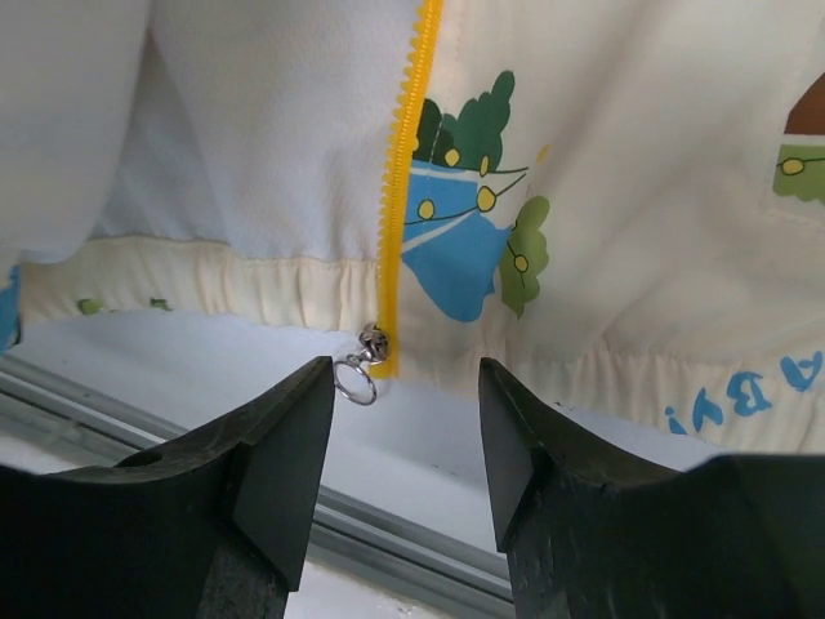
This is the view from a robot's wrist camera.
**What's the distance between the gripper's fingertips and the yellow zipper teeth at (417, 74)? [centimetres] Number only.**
8.1

